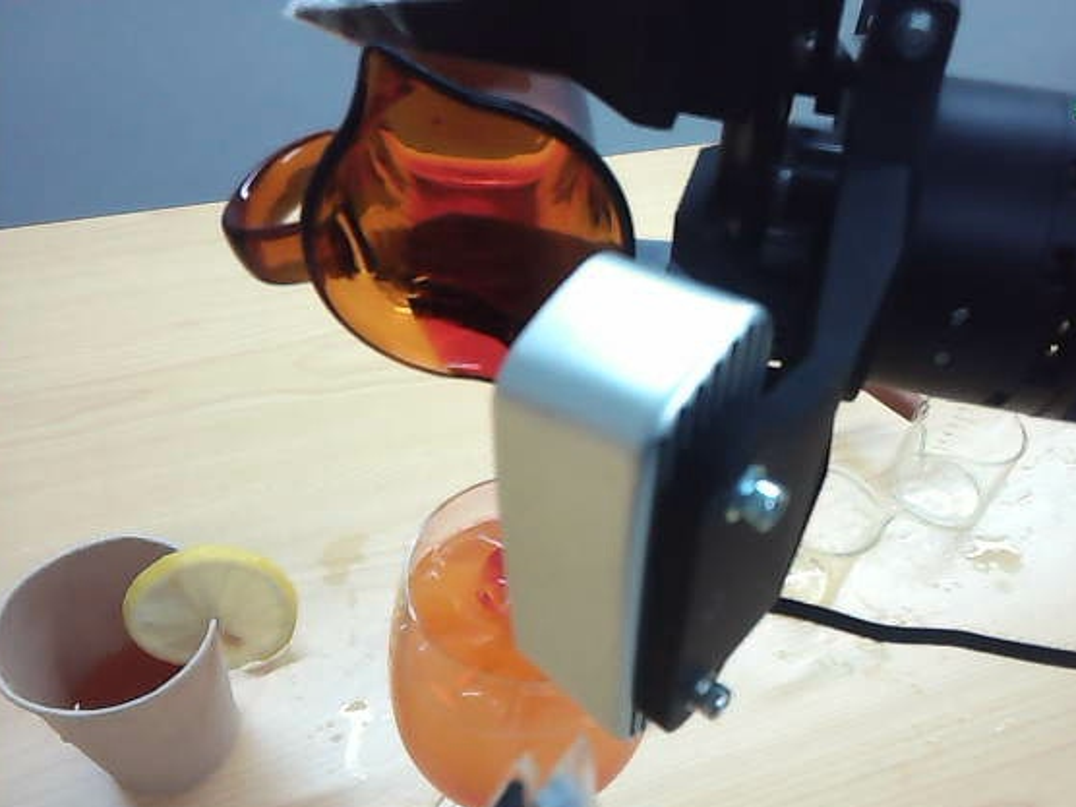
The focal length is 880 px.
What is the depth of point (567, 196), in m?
0.163
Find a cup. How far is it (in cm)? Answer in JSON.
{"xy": [157, 724], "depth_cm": 31.4}
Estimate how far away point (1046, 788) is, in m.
0.410
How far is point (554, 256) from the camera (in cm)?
17.1
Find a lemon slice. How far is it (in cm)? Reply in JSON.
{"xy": [196, 585], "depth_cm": 31.4}
